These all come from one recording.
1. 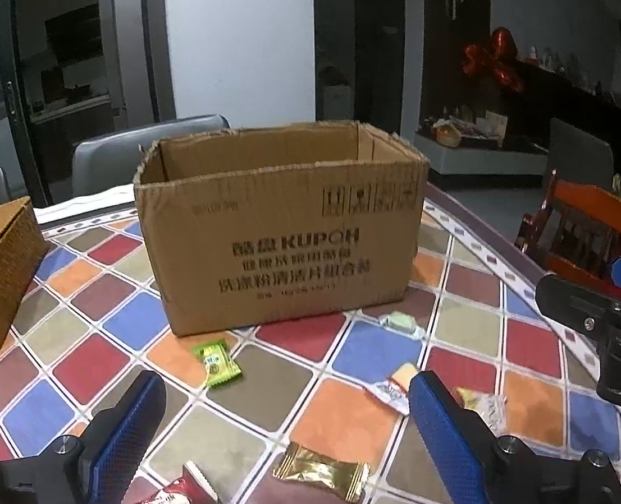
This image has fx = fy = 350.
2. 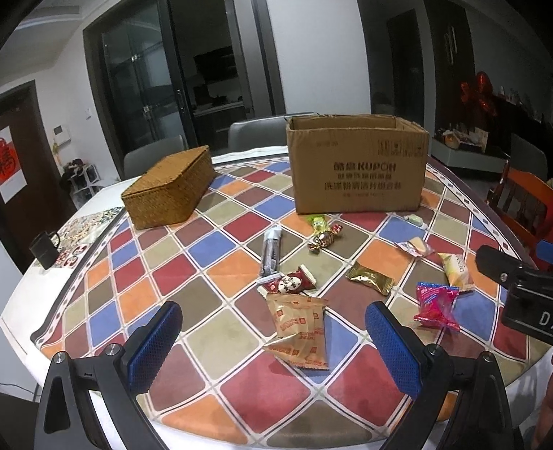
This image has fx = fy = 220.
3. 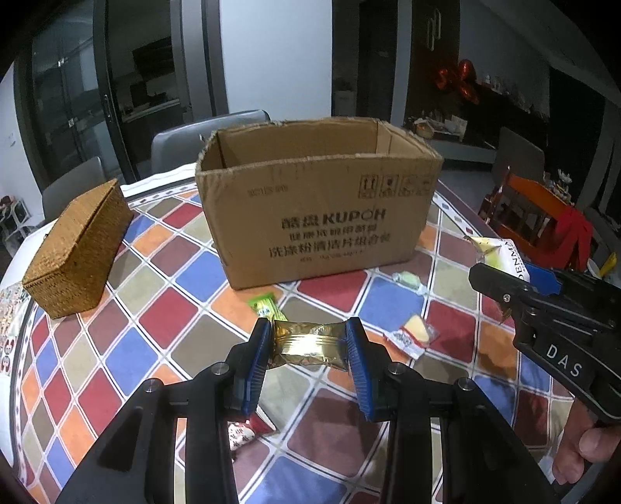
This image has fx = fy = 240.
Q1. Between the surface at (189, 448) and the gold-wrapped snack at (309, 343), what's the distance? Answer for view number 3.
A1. 7.6 centimetres

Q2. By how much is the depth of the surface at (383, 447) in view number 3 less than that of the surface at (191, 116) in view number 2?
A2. 133.8 centimetres

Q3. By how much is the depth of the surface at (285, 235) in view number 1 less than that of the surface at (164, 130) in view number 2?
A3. 129.5 centimetres

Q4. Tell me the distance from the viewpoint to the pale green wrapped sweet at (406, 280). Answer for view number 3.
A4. 26.9 centimetres

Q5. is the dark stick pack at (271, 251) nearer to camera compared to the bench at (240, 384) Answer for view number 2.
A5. nope

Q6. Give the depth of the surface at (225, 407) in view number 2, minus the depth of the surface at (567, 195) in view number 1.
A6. -42.7 centimetres

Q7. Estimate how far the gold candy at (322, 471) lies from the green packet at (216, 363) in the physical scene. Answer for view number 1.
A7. 12.1 centimetres

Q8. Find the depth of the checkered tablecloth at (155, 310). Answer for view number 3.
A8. 25.1 centimetres

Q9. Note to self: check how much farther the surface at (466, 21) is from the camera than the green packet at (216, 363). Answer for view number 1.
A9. 172.2 centimetres

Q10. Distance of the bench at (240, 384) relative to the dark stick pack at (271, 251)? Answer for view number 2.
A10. 17.8 centimetres

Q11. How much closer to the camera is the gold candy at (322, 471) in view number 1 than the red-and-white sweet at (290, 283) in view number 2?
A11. 5.7 centimetres

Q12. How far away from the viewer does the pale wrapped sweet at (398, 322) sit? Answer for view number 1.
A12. 30.8 centimetres

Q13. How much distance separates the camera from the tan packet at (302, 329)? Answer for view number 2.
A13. 18.1 centimetres

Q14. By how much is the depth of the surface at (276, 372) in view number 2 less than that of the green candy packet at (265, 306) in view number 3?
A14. 6.1 centimetres

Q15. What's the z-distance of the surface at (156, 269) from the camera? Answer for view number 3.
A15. 29.8 centimetres

